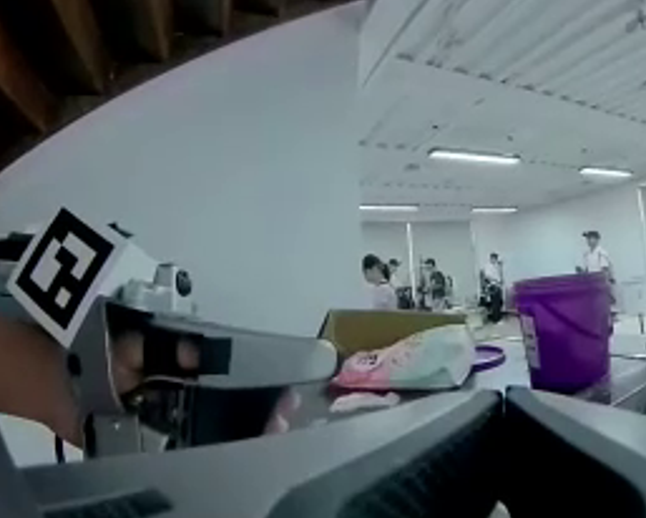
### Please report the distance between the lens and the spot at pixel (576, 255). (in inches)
159.9 in

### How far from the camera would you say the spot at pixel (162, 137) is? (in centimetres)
166.7 cm

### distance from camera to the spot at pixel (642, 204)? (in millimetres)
3677 mm

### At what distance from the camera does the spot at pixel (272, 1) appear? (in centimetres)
156.7 cm

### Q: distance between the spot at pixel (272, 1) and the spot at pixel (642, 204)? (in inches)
190.5 in

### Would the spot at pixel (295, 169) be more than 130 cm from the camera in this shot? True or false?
true

